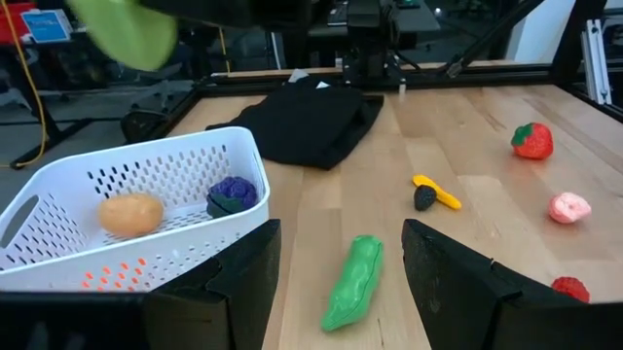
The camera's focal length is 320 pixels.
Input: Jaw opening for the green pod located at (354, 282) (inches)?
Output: Looks like 1.1 in.
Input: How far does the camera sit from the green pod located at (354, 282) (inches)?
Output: I'd say 9.2 in.
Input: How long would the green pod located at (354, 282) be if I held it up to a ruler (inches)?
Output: Looks like 3.1 in.
